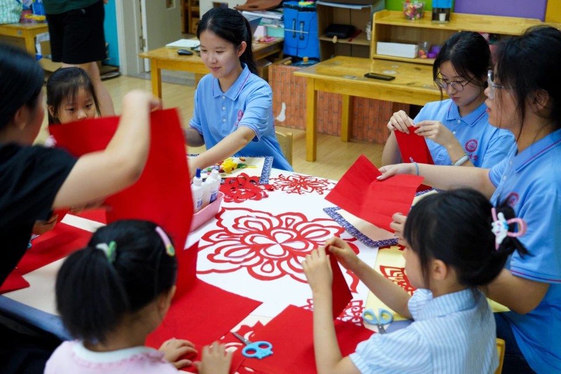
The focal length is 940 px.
the cardboard box at pixel (397, 50) major axis length (feet) = 0.7
the glue bottle at pixel (197, 191) major axis length (feet) = 0.4
the hair clip at pixel (504, 227)_width (feet) = 0.2
camera depth of the eyeglasses at pixel (452, 83) (feet) = 9.0
